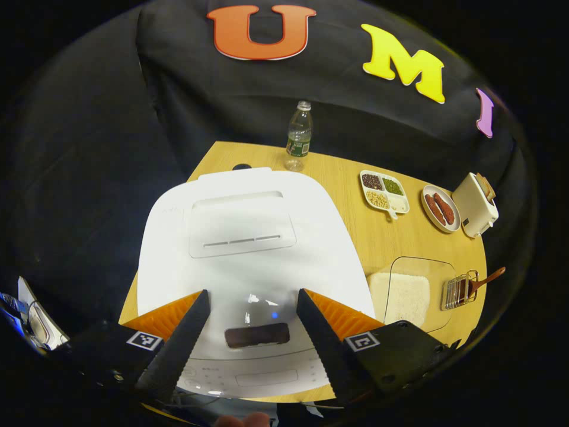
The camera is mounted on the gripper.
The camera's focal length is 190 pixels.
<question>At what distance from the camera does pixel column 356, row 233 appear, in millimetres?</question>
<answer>approx. 398 millimetres</answer>
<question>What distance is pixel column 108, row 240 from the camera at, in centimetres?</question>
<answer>approx. 49.4 centimetres</answer>
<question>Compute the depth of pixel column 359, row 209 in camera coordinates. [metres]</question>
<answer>approx. 0.443 metres</answer>
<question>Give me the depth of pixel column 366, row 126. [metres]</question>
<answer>approx. 0.524 metres</answer>
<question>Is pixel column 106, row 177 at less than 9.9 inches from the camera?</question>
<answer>nope</answer>
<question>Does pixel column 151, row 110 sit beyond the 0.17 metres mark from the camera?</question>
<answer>yep</answer>
